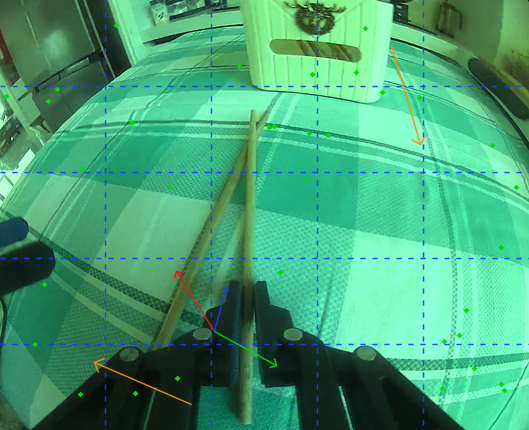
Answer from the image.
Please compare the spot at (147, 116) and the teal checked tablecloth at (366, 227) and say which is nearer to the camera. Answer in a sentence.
Of the two, the spot at (147, 116) and the teal checked tablecloth at (366, 227), the one nearest the camera is the teal checked tablecloth at (366, 227).
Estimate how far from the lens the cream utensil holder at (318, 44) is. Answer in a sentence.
The cream utensil holder at (318, 44) lies at roughly 19.3 centimetres from the camera.
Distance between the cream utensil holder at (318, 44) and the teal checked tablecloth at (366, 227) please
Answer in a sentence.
Taking depth into account, the cream utensil holder at (318, 44) and the teal checked tablecloth at (366, 227) are 18.9 centimetres apart.
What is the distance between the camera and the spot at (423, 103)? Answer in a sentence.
The spot at (423, 103) has a depth from the camera of 24.0 centimetres.
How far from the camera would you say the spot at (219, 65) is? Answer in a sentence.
The spot at (219, 65) has a depth from the camera of 33.2 centimetres.
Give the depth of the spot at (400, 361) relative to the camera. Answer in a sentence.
Relative to the camera, the spot at (400, 361) sits at a depth of 9.5 centimetres.
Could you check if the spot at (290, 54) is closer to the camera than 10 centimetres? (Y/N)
N
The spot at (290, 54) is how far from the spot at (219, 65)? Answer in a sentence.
A string stretched from the spot at (219, 65) to the spot at (290, 54) would measure 17.5 centimetres.
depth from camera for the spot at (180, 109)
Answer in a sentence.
From the lens, the spot at (180, 109) is about 25.1 centimetres away.
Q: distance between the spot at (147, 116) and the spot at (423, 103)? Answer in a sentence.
The vector from the spot at (147, 116) to the spot at (423, 103) has a length of 36.0 centimetres.
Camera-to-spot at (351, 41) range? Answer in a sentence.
In this image, the depth of the spot at (351, 41) is roughly 17.8 centimetres.
